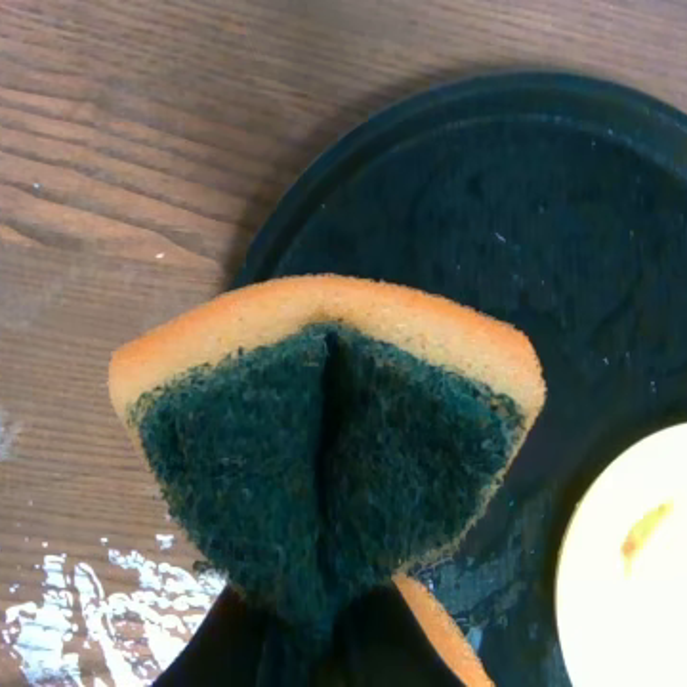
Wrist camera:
Question: Depth to the sponge at x=327, y=401, please.
Answer: 7.0 cm

Question: how wide the sponge at x=327, y=401 is?
Answer: 3.9 cm

